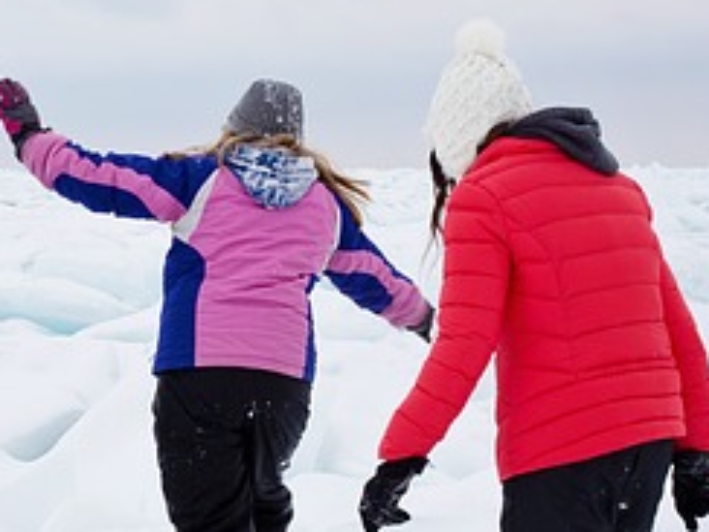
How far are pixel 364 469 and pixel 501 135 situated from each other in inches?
123

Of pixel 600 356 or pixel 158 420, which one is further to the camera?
pixel 158 420

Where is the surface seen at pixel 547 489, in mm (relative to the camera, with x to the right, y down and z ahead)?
(337, 396, 2516)

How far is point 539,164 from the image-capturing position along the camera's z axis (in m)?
2.55

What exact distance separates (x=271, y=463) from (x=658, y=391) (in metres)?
0.95

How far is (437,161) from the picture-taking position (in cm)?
282

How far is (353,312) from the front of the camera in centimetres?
752

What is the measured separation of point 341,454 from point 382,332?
1.86 m

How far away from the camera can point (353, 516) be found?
4824 millimetres

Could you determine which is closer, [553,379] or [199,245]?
[553,379]

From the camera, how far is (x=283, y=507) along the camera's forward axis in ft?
10.5

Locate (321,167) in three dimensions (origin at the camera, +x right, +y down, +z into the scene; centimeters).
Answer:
(-8, -23, 327)

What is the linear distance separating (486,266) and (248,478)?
0.91 metres

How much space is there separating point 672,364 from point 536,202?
40 centimetres

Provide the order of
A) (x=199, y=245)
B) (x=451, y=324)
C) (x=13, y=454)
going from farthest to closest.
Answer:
1. (x=13, y=454)
2. (x=199, y=245)
3. (x=451, y=324)

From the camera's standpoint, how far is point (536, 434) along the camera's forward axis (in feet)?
8.28

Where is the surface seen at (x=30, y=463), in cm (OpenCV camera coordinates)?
(-128, 79, 537)

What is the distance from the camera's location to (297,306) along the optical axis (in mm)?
3137

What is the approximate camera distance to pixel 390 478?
2479mm

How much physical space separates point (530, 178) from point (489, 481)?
2540 millimetres

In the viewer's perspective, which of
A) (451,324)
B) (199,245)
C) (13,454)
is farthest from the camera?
(13,454)

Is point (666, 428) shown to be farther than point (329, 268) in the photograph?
No

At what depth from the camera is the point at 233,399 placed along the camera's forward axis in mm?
3029
